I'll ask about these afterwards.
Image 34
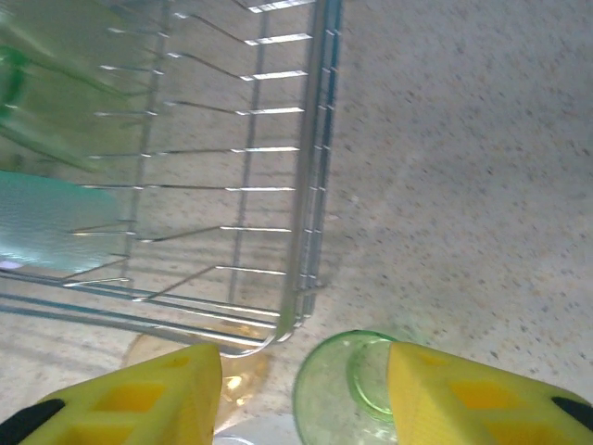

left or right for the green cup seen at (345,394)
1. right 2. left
1

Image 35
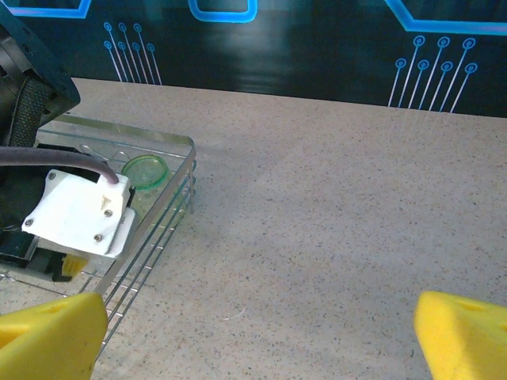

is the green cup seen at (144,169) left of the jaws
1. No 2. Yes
2

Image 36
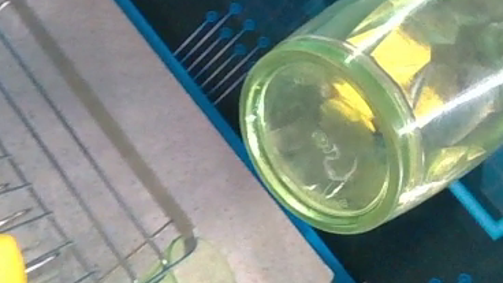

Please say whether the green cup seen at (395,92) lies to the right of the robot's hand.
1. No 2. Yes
2

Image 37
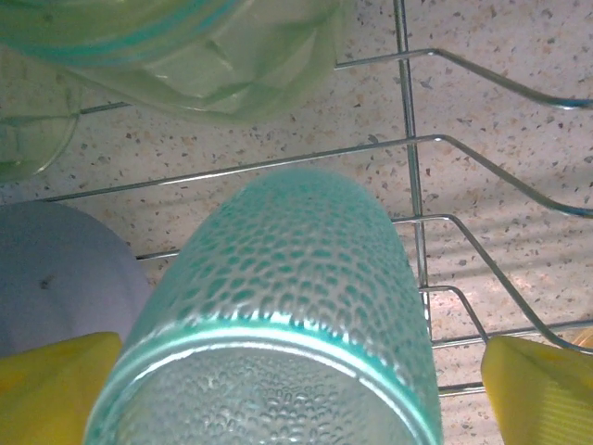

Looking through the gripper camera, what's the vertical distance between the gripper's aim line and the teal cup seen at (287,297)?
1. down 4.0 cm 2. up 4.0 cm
2

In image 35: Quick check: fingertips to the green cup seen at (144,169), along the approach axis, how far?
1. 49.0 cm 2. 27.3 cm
2

